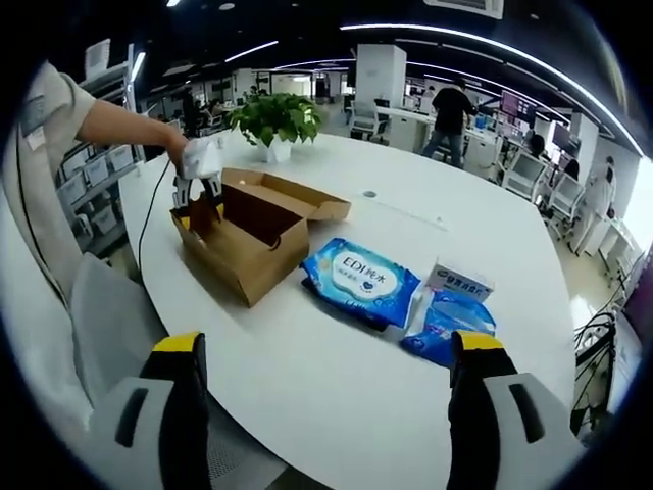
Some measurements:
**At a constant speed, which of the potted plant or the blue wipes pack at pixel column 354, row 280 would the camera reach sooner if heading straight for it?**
the blue wipes pack

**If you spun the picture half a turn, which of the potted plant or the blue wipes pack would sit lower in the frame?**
the potted plant

